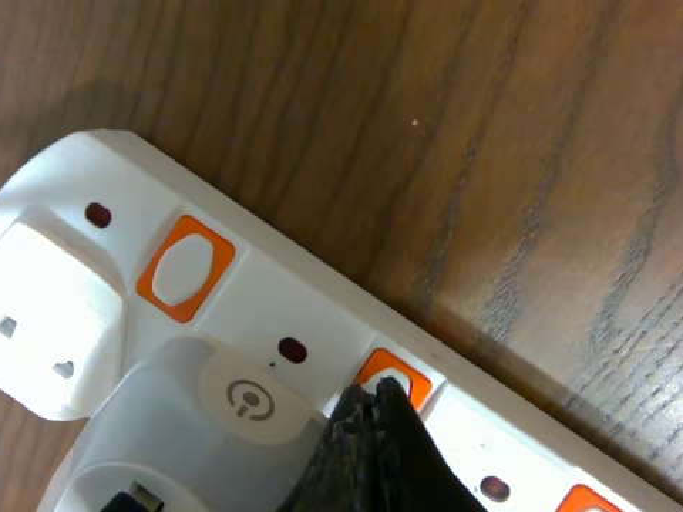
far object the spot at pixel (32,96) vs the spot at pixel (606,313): the spot at pixel (32,96)
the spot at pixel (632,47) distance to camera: 92 millimeters
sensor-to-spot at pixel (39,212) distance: 106 millimeters
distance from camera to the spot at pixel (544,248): 106 millimeters
